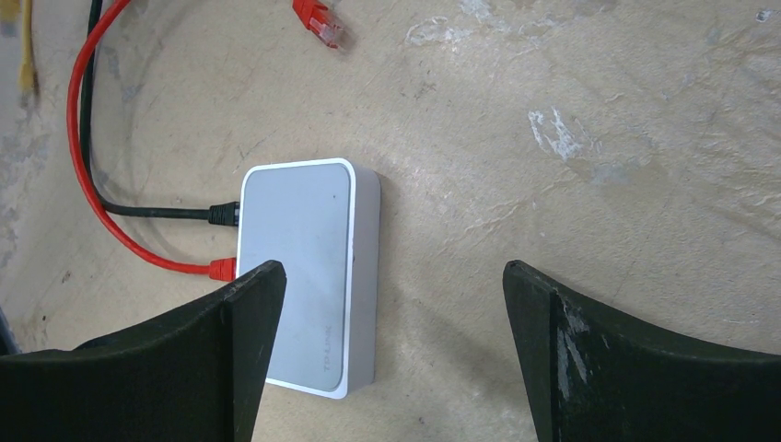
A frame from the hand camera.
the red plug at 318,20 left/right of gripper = left
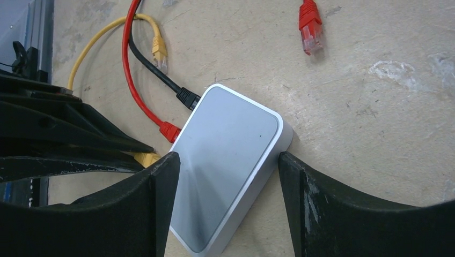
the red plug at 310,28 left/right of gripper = right
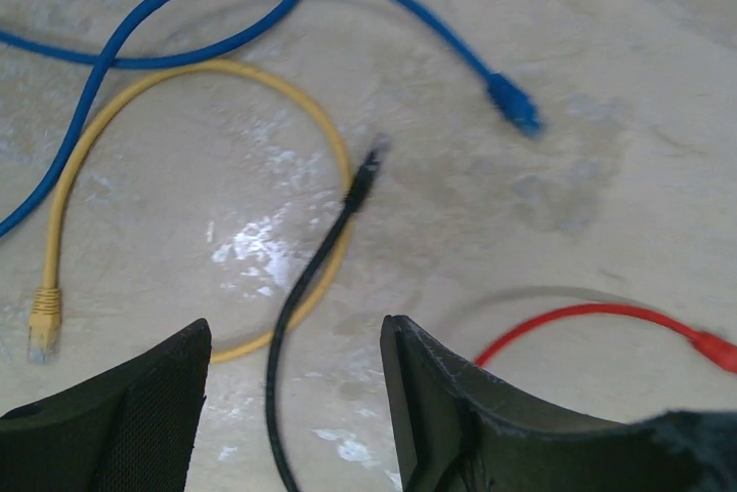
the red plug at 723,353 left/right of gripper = right
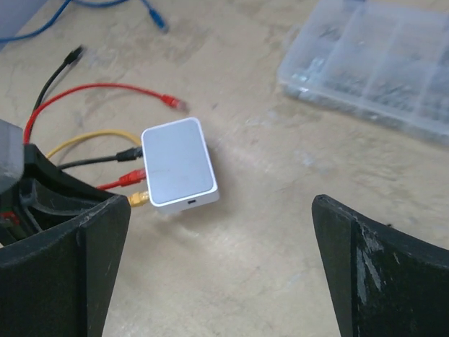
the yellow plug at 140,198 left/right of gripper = left
